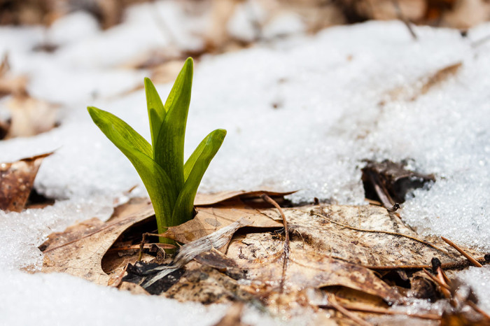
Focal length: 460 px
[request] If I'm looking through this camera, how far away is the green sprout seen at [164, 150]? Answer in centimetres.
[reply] The green sprout seen at [164, 150] sits about 17.2 centimetres away.
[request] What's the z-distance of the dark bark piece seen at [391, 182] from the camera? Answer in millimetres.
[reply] About 222 millimetres from the camera.
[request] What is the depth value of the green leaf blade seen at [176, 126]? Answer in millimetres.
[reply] Maybe 170 millimetres.
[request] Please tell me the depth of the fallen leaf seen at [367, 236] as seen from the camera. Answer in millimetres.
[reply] It's 188 millimetres away.
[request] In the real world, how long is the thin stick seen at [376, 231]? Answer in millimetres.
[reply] That's around 66 millimetres.
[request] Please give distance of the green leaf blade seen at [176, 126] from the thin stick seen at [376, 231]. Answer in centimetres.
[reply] Best guess: 9.2 centimetres.
